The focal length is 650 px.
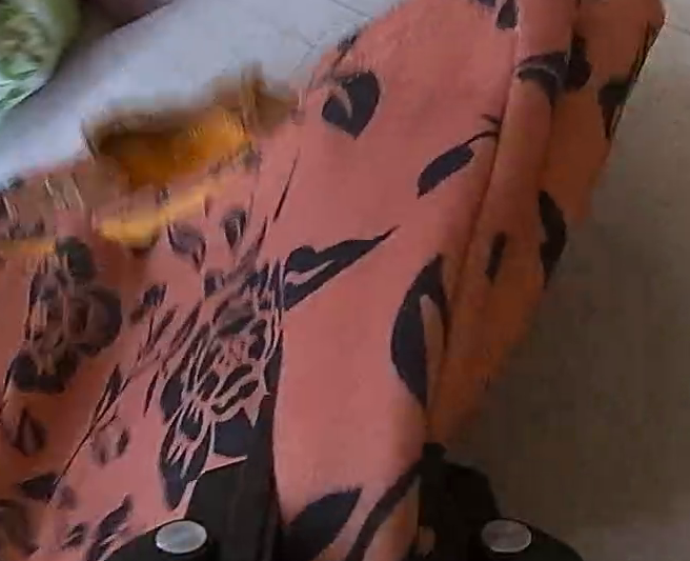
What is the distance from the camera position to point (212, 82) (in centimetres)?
45.5

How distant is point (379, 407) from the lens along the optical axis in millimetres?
91

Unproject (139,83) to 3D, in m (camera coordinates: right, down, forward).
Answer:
(-0.176, -0.167, 0.517)

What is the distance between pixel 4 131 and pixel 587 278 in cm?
65.4

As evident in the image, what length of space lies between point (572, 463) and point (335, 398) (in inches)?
5.93

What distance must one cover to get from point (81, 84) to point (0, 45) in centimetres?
9.6

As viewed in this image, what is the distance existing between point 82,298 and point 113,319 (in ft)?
0.06

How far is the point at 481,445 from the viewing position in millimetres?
234

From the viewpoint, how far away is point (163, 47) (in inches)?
20.78

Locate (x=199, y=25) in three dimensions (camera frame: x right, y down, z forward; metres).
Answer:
(-0.125, -0.217, 0.514)

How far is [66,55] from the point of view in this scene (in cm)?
65.3

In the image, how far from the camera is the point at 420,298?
9.6 cm

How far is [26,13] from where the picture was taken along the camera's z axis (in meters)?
0.55

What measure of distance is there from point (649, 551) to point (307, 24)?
0.38 meters

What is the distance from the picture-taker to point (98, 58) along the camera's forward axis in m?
0.60

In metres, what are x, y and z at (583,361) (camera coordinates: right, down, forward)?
(0.089, 0.031, 0.231)

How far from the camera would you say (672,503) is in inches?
7.54
